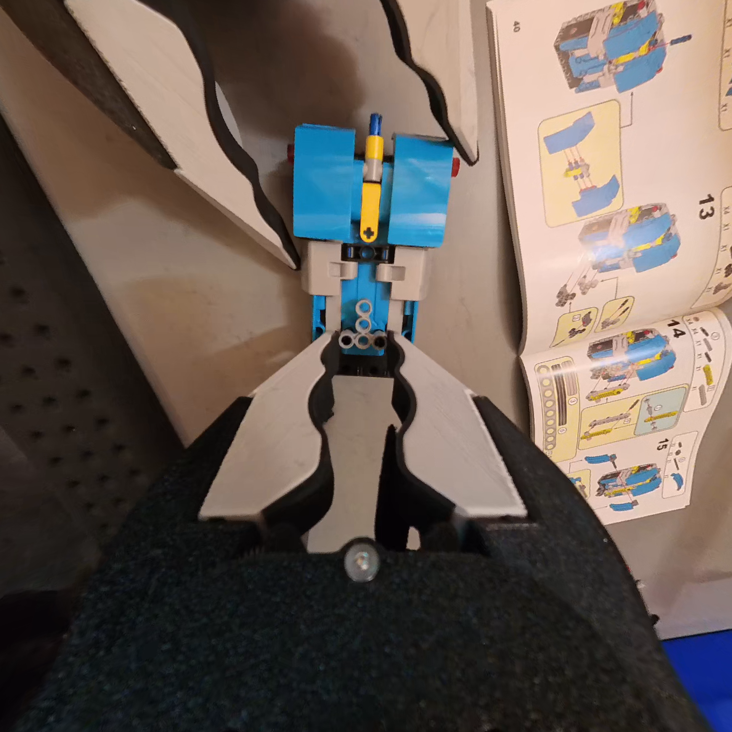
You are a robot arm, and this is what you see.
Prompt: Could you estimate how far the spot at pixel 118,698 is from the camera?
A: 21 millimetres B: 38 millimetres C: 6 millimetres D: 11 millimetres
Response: B

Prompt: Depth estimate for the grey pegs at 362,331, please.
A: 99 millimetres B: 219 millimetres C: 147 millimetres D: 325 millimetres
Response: C

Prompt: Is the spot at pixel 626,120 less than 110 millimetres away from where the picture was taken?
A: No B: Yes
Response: A

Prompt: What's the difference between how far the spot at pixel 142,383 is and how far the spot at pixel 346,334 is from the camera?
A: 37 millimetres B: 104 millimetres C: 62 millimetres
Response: C

